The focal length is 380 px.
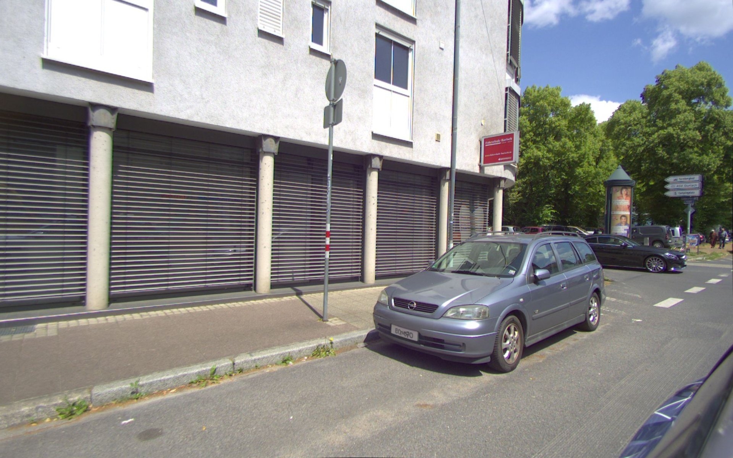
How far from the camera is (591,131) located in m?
46.2

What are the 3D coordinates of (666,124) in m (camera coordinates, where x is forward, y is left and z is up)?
(29.03, -23.33, 7.34)

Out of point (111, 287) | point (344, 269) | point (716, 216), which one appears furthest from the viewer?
point (716, 216)

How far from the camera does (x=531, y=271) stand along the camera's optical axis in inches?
219

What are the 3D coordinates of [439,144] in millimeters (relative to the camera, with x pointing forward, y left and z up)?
(9335, -1907, 1909)

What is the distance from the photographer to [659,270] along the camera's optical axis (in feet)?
47.0

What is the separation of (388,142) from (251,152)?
3.02 meters

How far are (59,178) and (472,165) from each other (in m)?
8.76

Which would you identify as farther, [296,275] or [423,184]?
[423,184]

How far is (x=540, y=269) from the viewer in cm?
547

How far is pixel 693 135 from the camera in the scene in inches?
1055

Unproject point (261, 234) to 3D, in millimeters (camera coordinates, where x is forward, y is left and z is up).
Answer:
(6679, 1760, -169)

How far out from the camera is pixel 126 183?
226 inches

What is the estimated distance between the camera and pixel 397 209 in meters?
9.11

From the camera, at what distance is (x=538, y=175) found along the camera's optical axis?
39.1 meters

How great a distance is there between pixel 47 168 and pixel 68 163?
27cm

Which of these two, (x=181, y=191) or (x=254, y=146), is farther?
(x=254, y=146)

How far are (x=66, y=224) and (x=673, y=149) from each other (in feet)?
118

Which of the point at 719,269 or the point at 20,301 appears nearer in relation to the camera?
the point at 20,301

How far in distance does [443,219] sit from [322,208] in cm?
351

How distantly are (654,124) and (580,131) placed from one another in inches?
404

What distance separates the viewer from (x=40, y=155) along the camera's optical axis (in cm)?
504

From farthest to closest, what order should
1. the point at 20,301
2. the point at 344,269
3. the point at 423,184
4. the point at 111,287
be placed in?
the point at 423,184, the point at 344,269, the point at 111,287, the point at 20,301
